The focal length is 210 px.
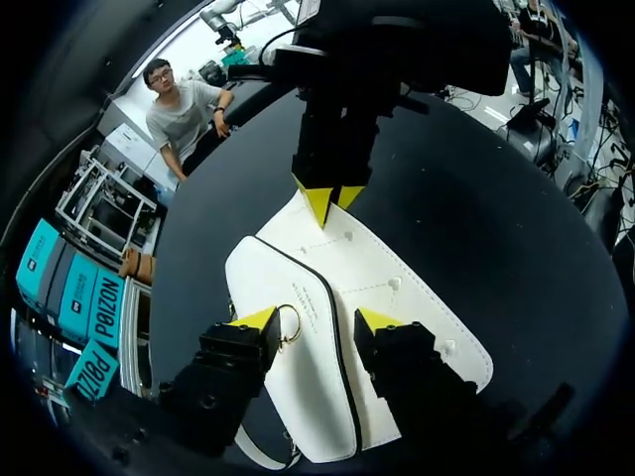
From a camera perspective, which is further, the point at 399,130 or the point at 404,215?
the point at 399,130

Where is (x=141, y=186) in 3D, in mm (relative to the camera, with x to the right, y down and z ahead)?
(-3007, -840, 2583)

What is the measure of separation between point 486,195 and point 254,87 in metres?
1.16

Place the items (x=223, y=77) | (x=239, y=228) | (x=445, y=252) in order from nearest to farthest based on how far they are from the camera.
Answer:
(x=445, y=252) → (x=239, y=228) → (x=223, y=77)

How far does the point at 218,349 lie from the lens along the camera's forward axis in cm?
7.0

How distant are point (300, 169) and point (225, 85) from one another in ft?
14.25

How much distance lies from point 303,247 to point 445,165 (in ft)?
0.55

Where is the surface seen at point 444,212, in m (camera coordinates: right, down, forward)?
(0.113, -0.021, 0.162)

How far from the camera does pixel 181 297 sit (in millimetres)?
299

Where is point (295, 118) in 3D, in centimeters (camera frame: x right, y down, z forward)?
(-4.6, -24.5, 38.8)

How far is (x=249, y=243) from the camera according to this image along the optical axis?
0.599ft

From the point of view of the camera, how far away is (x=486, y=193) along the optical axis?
0.14 m

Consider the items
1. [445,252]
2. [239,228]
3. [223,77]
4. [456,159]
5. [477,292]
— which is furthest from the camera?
[223,77]

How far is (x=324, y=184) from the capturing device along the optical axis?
0.448 ft

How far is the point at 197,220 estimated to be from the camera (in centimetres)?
38.8

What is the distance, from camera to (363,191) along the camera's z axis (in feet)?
0.71

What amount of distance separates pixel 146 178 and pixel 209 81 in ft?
7.23

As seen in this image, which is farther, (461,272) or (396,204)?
(396,204)

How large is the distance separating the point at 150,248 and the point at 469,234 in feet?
11.66

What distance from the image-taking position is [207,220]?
362 mm

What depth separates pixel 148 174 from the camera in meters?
2.72

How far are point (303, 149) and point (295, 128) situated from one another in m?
0.29
